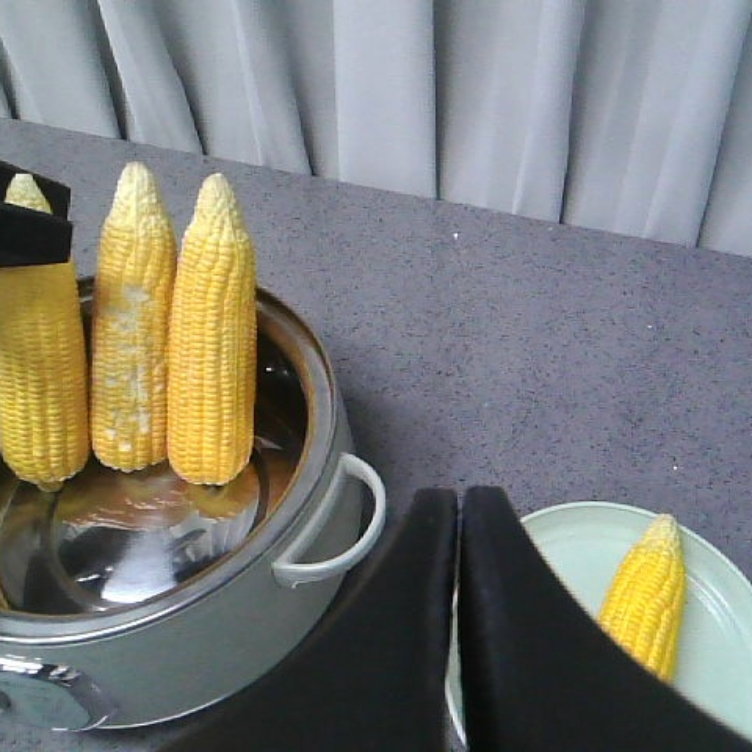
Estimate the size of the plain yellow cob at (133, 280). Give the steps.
Real size ≈ 18.0 cm
Edge pixels: (124, 470), (140, 164)
Size in the image = √((140 − 124)² + (470 − 164)²) = 306 px
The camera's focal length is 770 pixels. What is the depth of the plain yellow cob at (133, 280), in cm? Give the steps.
Distance = focal length × real size / size in the image = 770 × 18.0 / 306 = 45.3 cm
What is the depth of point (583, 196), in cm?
72.1
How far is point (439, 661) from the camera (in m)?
0.07
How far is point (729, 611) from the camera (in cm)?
46.3
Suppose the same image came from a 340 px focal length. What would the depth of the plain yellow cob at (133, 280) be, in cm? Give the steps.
Distance = focal length × real size / size in the image = 340 × 18.0 / 306 = 20.0 cm
